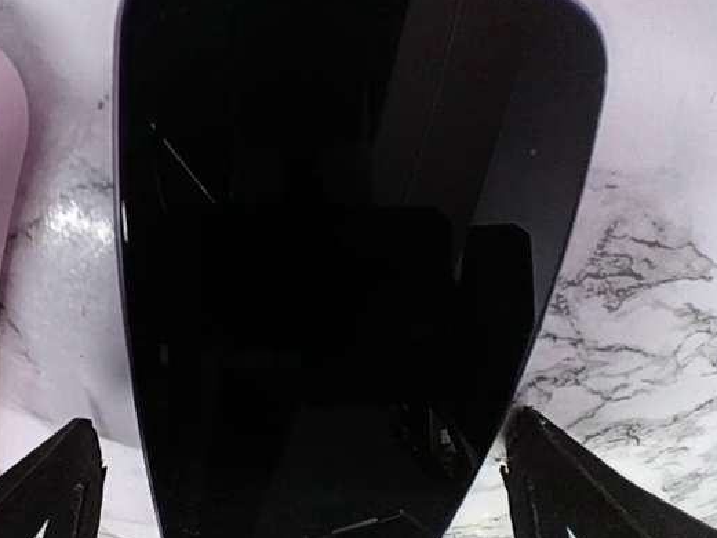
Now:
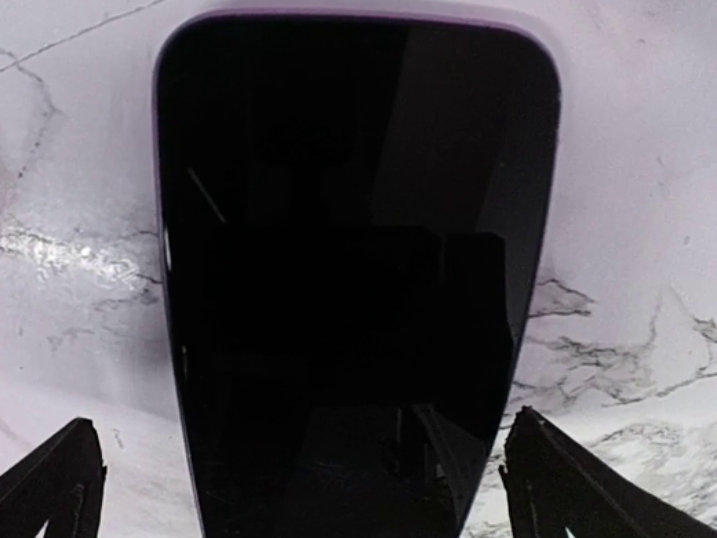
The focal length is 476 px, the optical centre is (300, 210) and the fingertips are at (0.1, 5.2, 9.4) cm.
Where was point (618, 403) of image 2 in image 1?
[715, 372]
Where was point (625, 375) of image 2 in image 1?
out of view
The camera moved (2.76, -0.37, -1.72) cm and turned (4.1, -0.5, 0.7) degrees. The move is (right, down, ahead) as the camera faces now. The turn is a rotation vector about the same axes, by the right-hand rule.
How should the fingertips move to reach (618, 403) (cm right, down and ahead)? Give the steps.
Match in image 1: (715, 372)
Lens distortion: too large to triangulate
Depth by eye ≈ 10.3 cm
Right of the camera ≈ 8.7 cm
Down from the camera ≈ 5.3 cm
From the fingertips = (right, down, depth) − fingertips = (8.7, 5.3, 10.3) − (0.1, 5.2, 9.4) = (8.6, 0.1, 0.9) cm
Between the fingers? no
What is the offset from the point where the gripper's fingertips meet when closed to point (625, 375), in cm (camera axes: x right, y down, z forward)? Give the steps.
Match in image 1: out of view, so can't triangulate
Depth by eye ≈ 10.0 cm
Right of the camera ≈ 8.6 cm
Down from the camera ≈ 4.4 cm
From the fingertips = (right, down, depth) − fingertips = (8.6, 4.4, 10.0) − (0.1, 5.2, 9.4) = (8.5, -0.8, 0.6) cm
Between the fingers? no
